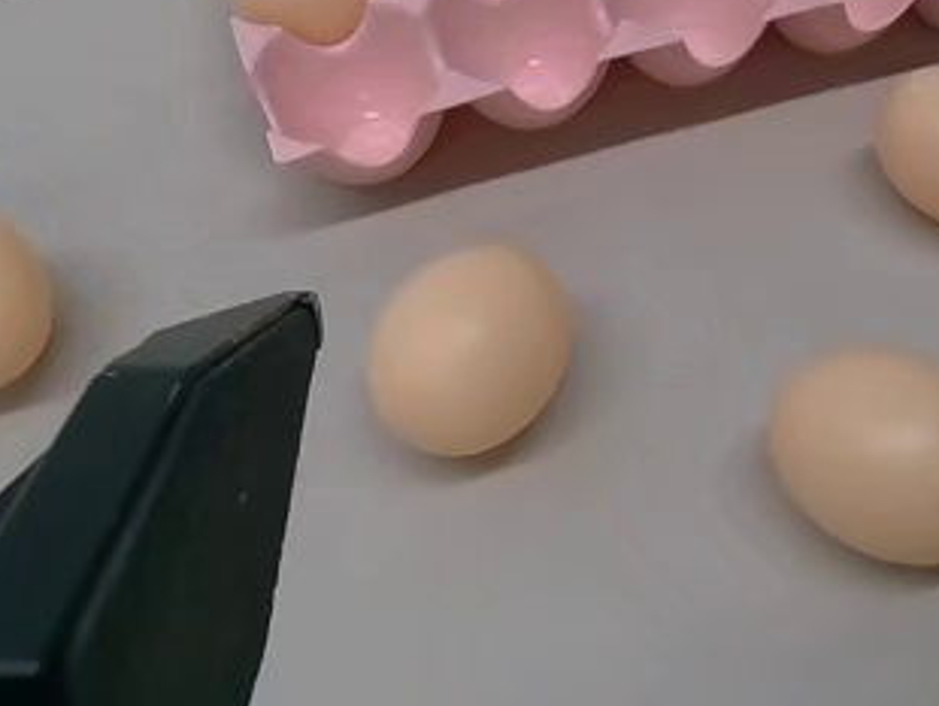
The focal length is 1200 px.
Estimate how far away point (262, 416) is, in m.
0.087
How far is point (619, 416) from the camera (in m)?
0.253
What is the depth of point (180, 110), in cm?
32.5
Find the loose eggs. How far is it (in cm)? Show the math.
Location: (471, 349)
Endpoints: (389, 432), (550, 271)
Size in the image = √((550 - 389)² + (432 - 271)²) = 228 px
Physical size ≈ 4.6 cm
Distance = focal length · physical size / size in the image = 1200 · 4.6 / 228 = 24.2 cm
